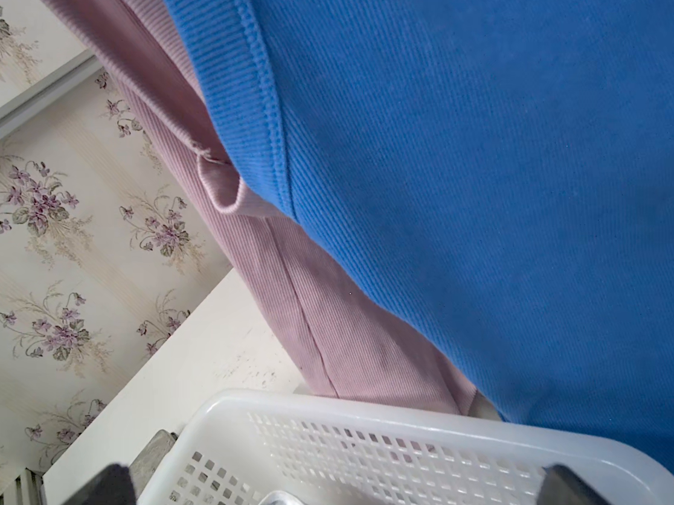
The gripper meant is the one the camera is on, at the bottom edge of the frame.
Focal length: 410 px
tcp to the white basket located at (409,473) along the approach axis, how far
0.122 m
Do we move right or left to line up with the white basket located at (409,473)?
Right
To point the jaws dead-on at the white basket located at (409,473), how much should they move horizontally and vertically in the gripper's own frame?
0.051 m right, then 0.157 m down
